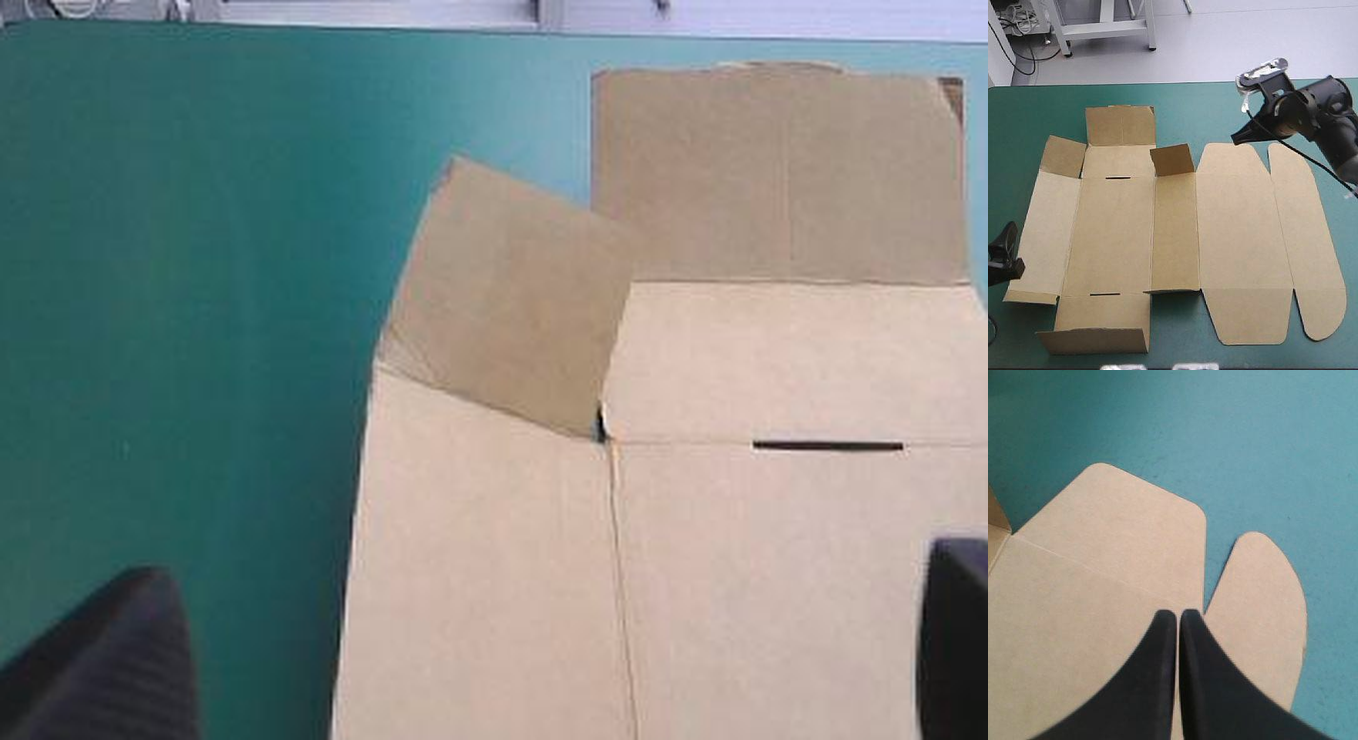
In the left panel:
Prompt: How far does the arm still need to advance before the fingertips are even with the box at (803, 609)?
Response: Approx. 0.274m.

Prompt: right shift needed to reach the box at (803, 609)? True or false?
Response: True

